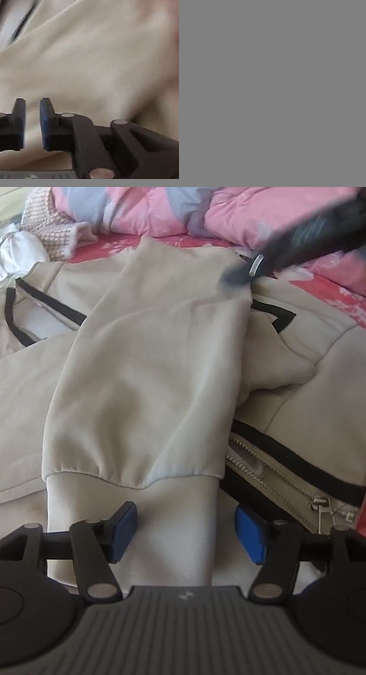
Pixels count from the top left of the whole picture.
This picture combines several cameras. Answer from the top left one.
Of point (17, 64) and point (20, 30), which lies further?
point (20, 30)

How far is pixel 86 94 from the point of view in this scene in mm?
208

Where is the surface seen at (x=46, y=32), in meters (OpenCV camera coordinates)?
(-0.047, -0.063, 0.259)

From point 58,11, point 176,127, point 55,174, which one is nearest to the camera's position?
point 55,174

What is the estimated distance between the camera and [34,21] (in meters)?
0.310

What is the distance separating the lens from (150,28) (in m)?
0.208

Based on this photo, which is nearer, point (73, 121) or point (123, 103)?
point (73, 121)

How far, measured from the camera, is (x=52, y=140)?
0.300 feet

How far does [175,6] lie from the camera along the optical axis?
11.10 inches

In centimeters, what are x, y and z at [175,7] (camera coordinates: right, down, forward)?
(11.4, -9.7, 28.1)

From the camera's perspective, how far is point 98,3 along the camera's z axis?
25.4 centimetres

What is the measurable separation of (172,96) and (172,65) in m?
0.025

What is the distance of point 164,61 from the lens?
0.627ft

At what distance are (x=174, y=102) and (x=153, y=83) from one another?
0.94 inches

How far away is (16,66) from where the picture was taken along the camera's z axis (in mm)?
240

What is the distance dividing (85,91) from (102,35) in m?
0.059

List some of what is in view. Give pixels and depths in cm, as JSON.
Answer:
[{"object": "jacket", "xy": [58, 55], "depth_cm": 23.8}]

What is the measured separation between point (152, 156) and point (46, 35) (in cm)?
21.4
